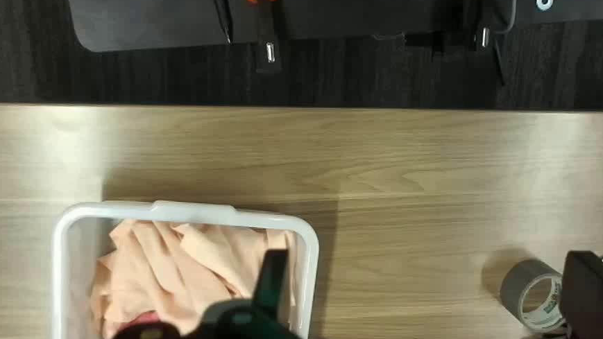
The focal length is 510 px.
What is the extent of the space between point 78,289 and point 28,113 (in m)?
0.20

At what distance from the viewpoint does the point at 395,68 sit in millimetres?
1435

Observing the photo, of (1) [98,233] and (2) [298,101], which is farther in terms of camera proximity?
(2) [298,101]

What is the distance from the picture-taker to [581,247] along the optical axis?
70.2 cm

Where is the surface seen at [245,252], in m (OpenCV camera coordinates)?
(-0.060, 0.090, 0.546)

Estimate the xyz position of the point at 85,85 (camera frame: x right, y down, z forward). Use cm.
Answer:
(-55.0, -21.2, 135.0)

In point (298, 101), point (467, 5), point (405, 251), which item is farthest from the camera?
point (298, 101)

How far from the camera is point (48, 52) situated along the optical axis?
132.2 centimetres

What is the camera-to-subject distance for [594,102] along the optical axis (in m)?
1.53

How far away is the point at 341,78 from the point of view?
1.42 metres

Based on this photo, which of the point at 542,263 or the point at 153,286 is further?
the point at 542,263

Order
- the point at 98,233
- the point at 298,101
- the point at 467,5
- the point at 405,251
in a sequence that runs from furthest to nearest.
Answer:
the point at 298,101 → the point at 405,251 → the point at 98,233 → the point at 467,5

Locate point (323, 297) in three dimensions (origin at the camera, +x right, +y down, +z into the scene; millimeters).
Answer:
(29, 172, 673)

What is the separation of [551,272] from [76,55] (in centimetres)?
119.6

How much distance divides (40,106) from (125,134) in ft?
0.30

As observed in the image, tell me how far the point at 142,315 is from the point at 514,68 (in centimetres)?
126.6

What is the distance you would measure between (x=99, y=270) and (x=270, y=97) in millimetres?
864

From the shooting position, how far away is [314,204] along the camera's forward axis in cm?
64.4

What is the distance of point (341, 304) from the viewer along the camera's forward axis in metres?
0.68

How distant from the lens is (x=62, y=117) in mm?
592

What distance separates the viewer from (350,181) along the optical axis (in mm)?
642

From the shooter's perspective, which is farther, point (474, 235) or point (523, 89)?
point (523, 89)

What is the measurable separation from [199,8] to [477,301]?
1.728 feet
